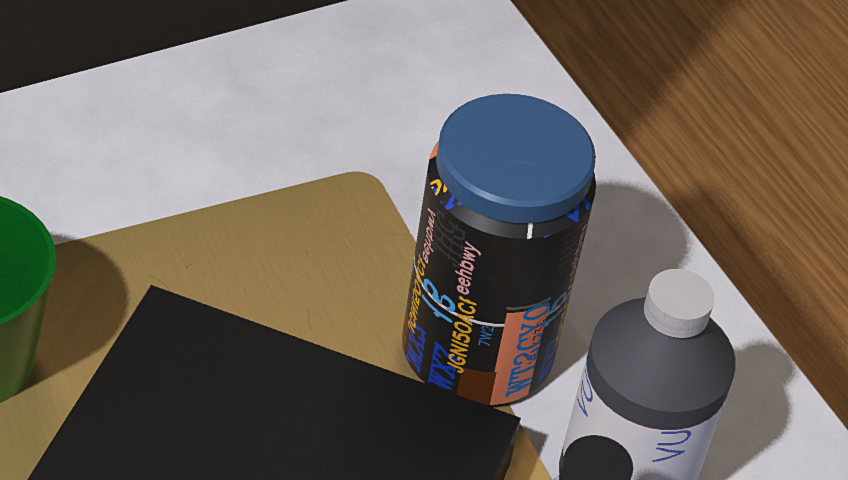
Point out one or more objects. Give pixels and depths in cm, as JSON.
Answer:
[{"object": "bottle", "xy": [657, 378], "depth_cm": 90.6}]

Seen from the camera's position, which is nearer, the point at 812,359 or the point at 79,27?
the point at 79,27

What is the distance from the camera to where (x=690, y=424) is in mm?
920

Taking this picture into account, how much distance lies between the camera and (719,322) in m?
1.078

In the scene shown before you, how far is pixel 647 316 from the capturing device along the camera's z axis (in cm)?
90.4

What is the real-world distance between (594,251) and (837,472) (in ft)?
0.600

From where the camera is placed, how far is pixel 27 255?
0.987m

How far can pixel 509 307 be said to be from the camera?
3.146 feet

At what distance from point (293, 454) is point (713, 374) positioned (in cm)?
20.0

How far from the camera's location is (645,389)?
908 millimetres

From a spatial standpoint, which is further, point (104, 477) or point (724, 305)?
point (724, 305)

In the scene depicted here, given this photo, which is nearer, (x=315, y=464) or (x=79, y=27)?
(x=315, y=464)

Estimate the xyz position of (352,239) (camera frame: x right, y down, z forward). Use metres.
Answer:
(-0.039, 0.000, 1.090)

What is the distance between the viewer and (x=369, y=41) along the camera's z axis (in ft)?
3.934

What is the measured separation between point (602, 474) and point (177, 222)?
1.102ft

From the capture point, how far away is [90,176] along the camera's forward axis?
110.2 centimetres

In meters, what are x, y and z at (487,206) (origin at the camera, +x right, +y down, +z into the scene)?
(0.029, -0.015, 0.915)

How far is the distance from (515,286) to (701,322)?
97mm
